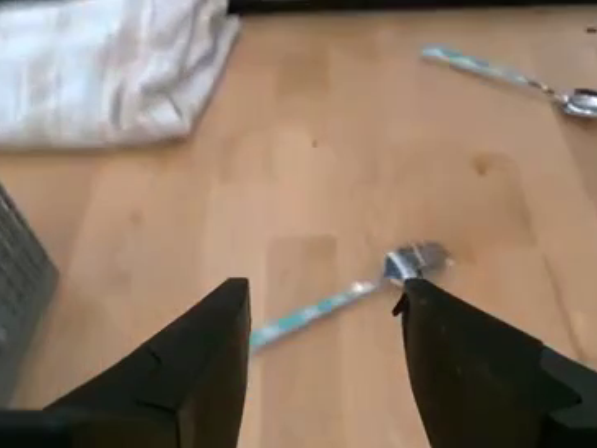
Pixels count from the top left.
Query: If you nudge a selection box from the spoon @ (586, 102) to the teal-and-white patterned handle @ (287, 324) on this image using arrow keys, do you press right or left?
Result: left
Query: After turning the printed photo 180 degrees, which side of the spoon @ (586, 102) is the teal-and-white patterned handle @ (287, 324) on, right or left?
Result: right
